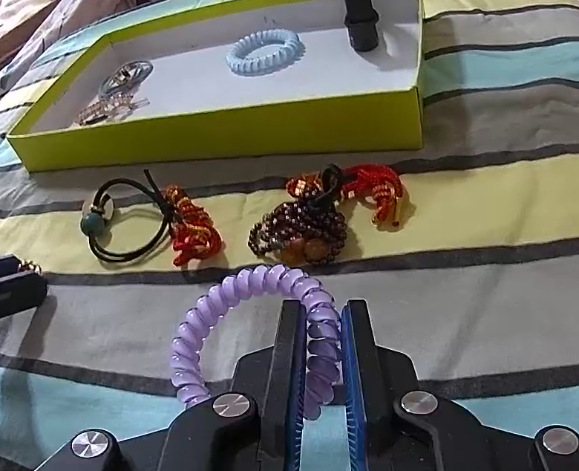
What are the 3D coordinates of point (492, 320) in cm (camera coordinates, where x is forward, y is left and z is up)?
(14.4, -6.9, -3.0)

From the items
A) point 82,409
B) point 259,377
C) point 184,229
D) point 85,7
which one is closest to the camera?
point 259,377

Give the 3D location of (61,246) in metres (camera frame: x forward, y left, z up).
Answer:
(0.236, 0.129, -0.008)

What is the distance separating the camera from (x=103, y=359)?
0.179 m

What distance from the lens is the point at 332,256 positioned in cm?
17.9

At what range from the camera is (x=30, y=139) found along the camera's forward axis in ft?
0.877

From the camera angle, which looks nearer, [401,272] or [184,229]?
[401,272]

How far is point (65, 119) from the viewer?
13.01 inches

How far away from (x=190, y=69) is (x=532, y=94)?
23.8 centimetres

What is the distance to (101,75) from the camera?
0.364 metres

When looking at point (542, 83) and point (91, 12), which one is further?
point (91, 12)

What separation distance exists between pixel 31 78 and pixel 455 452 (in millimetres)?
559

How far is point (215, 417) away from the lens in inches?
2.87

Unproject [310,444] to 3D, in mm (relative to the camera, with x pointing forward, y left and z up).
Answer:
(135, -6, -67)

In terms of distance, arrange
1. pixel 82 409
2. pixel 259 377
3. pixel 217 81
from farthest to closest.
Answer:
pixel 217 81 → pixel 82 409 → pixel 259 377

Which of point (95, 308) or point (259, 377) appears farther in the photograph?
point (95, 308)

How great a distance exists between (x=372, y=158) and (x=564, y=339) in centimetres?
12.0

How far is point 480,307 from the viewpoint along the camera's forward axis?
0.149 m

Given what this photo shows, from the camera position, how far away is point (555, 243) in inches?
6.05

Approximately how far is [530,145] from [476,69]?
7.1 cm

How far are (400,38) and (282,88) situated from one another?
0.286 ft

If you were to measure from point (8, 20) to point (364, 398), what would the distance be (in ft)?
4.990

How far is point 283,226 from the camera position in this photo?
183 millimetres
